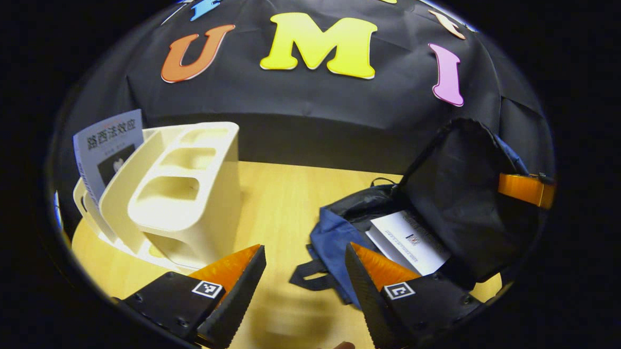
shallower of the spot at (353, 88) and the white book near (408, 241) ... white book near (408, 241)
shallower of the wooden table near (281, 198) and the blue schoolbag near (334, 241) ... blue schoolbag
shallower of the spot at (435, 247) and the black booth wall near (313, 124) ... spot at (435, 247)
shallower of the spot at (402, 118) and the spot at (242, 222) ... spot at (242, 222)
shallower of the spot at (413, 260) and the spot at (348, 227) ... spot at (413, 260)
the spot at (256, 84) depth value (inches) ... 16.3
